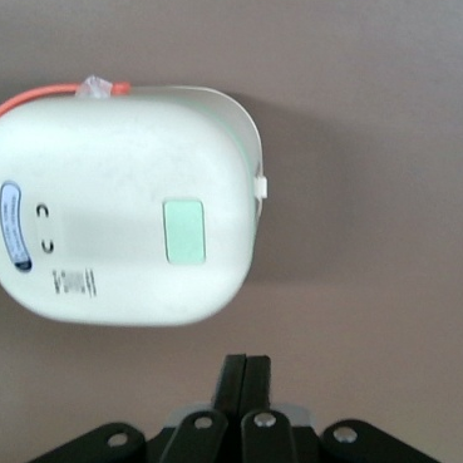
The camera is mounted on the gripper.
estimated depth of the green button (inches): 12
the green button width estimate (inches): 1
